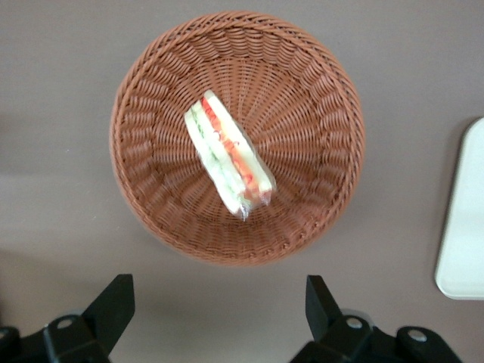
With respect to the fingertips, the basket at x=151, y=98 shows up on the left side of the frame.
compared to the sandwich, the basket at x=151, y=98 is more to the left in this shot.
best vertical move in the frame to get away from the basket at x=151, y=98: down
Vertical direction in the photo, the sandwich to the basket at x=151, y=98: up.
